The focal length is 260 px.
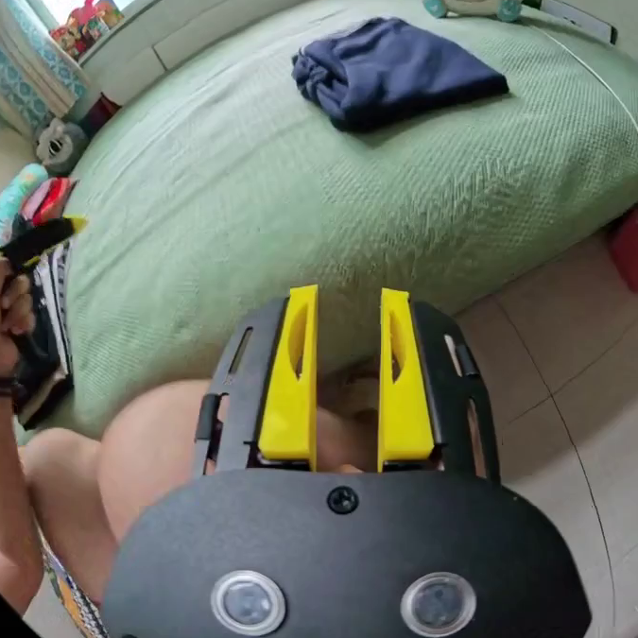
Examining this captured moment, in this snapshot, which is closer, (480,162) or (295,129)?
(480,162)

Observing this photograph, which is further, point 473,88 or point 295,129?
point 295,129

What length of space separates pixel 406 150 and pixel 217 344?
29.7cm

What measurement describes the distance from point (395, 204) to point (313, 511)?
24.9 centimetres

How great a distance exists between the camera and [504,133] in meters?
0.208

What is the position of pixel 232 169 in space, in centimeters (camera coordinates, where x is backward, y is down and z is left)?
(-33.3, -20.9, 12.9)

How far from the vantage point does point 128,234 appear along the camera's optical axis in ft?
1.312

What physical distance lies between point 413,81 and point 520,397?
72.0 cm

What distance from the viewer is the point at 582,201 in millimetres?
190

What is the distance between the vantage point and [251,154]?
0.328m

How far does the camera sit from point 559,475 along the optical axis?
448mm

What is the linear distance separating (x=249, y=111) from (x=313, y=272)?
36.3 centimetres

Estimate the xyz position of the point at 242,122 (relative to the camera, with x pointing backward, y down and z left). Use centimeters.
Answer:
(-37.0, -33.0, 14.2)

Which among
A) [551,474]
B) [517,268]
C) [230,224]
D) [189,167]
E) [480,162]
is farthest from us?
[551,474]

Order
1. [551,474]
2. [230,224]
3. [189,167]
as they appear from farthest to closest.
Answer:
1. [551,474]
2. [189,167]
3. [230,224]

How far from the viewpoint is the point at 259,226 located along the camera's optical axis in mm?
281

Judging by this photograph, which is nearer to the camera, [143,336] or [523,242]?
[523,242]

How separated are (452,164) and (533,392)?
0.636 m

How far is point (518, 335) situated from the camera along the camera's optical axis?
57.5cm

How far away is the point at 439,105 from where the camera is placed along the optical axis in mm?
239

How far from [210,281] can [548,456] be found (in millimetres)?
855

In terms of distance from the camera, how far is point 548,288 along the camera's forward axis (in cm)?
56.3

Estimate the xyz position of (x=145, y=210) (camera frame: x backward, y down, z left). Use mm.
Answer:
(-400, -187, 320)
